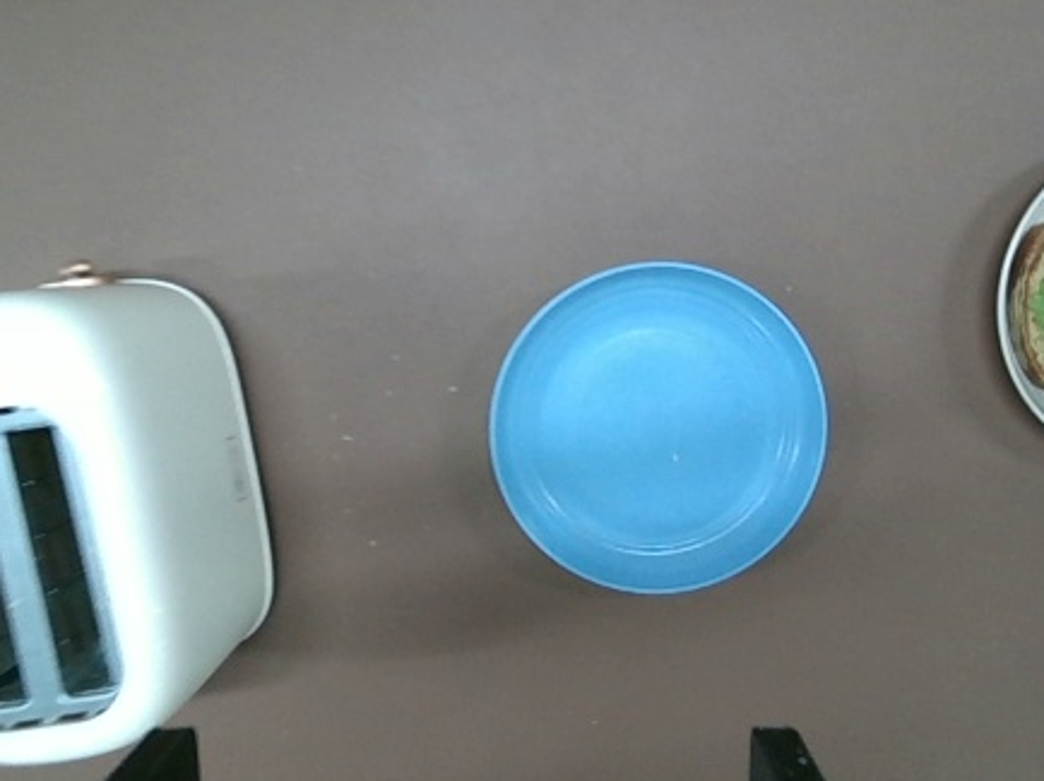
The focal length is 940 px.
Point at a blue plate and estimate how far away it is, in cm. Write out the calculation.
Location: (660, 414)
Opposite edges: (491, 427), (826, 427)
Span in pixels = 826 - 491 = 335 px
Actual span ≈ 19.8 cm
Depth = focal length · actual span / span in pixels = 940 · 19.8 / 335 = 55.6 cm
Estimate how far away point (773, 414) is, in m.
0.56
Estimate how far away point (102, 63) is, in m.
0.55
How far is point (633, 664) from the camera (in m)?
0.60
